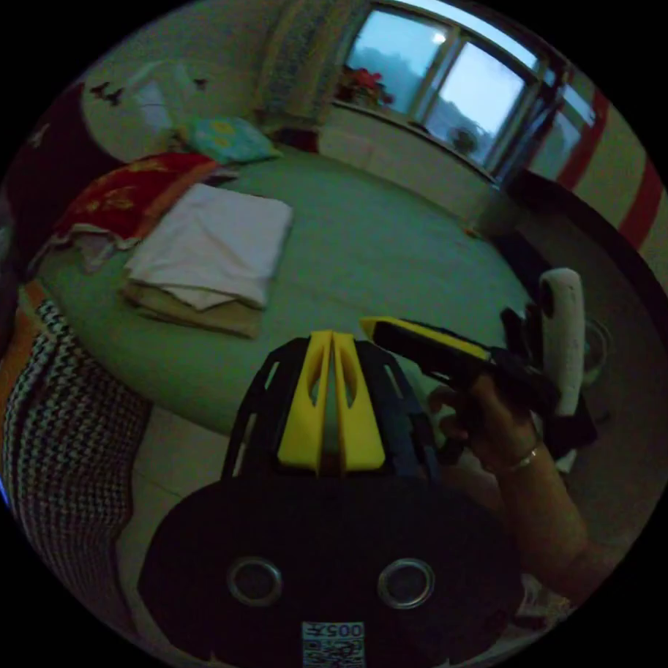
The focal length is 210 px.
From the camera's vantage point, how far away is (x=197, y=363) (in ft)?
1.437

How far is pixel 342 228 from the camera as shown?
2.971 ft

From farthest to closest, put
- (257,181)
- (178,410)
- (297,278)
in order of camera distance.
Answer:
(257,181) → (297,278) → (178,410)

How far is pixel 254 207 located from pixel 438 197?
8.119 feet

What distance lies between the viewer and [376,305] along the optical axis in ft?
2.249

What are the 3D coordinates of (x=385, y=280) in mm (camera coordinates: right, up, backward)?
(201, 208, -772)

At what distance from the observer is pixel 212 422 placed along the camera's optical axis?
0.409 meters

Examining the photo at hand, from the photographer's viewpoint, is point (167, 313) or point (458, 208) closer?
point (167, 313)

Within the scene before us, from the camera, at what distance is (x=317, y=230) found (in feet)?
2.741

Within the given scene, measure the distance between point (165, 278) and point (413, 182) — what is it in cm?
270.1

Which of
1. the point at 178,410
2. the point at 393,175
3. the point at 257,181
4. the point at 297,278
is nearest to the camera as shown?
the point at 178,410

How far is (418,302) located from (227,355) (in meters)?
0.683

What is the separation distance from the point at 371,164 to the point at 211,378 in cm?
269.0

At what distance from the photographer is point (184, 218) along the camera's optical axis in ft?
1.829

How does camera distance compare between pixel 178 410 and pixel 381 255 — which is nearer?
pixel 178 410

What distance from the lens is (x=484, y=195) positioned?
185.4 centimetres

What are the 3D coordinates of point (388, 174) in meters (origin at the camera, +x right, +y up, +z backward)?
(0.636, 1.920, -2.009)

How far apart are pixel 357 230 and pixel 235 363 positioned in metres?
0.824

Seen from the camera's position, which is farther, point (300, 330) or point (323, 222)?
point (323, 222)

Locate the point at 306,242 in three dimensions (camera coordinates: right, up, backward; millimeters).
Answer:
(-109, 359, -764)

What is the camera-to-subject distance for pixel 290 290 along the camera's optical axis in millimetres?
618

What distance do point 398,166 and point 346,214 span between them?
5.706 feet

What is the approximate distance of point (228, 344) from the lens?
484mm
